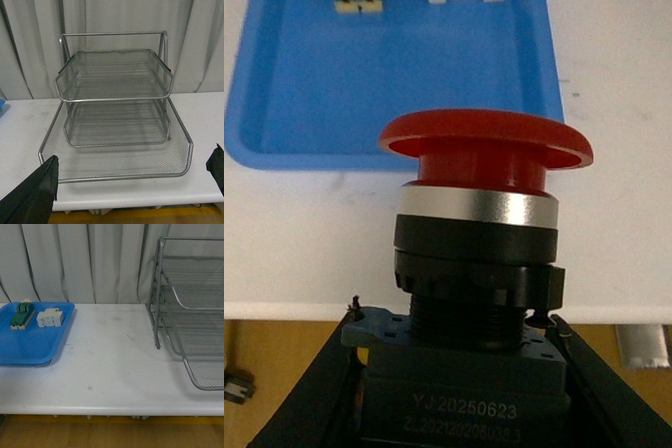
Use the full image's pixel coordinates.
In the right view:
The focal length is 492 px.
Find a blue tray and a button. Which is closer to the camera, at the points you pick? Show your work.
Blue tray: at (392, 92), depth ≈ 42.1 cm
Button: at (484, 203), depth ≈ 7.7 cm
Compare the depths: 7.7 < 42.1
Answer: button
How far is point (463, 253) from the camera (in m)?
0.077
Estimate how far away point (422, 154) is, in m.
0.087
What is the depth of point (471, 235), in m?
0.077
